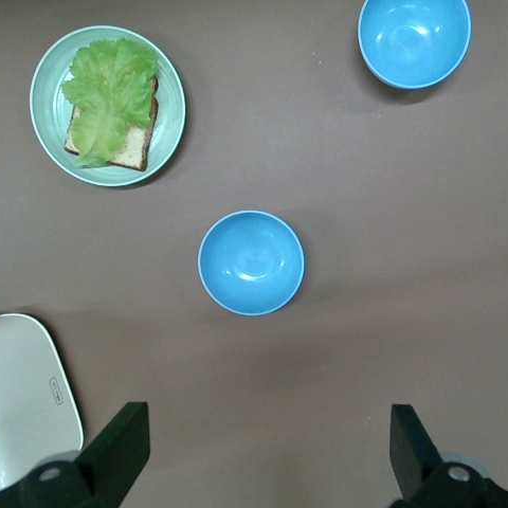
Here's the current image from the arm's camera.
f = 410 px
[request] How far is the fingertip position from the blue bowl at <250, 256>, in millimetres?
[reply] 411 millimeters.
